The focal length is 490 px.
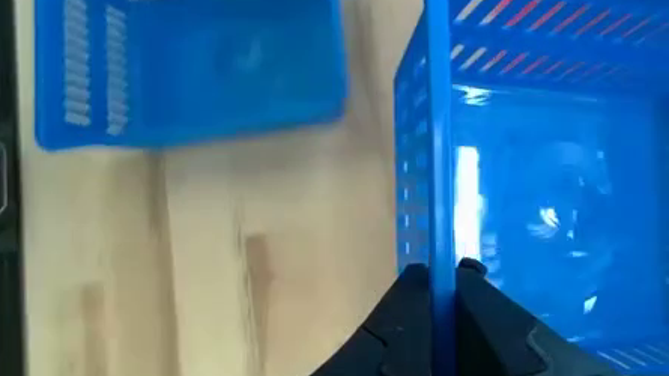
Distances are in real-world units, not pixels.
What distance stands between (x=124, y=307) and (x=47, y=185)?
0.292 ft

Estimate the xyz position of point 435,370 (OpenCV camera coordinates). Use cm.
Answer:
(1.9, 3.4, 8.8)

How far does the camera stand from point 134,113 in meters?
0.294

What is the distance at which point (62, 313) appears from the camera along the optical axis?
0.296 m

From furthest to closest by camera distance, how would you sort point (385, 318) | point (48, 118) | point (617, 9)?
point (48, 118)
point (617, 9)
point (385, 318)

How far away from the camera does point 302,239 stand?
266 mm

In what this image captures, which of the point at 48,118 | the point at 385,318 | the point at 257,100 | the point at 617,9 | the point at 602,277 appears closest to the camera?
the point at 385,318

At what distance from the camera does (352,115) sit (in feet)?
0.882

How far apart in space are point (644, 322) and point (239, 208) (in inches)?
8.19

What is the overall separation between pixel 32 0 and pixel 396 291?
13.72 inches

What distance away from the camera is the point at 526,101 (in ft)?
0.630

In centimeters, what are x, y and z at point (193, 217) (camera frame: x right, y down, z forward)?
(-7.8, 1.7, 28.4)

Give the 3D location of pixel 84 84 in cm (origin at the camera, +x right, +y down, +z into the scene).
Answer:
(-12.9, -5.4, 27.1)

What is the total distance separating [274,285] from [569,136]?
0.166 m

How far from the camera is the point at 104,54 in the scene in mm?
285

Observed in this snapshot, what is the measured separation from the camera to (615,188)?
0.646ft

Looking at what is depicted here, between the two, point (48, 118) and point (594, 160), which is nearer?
point (594, 160)

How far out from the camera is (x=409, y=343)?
67 mm

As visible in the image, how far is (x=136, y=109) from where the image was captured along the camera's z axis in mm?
295

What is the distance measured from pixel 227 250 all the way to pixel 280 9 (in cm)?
13.8

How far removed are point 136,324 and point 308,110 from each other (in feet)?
0.533

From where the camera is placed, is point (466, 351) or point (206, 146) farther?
point (206, 146)

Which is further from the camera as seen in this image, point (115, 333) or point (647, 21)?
point (115, 333)
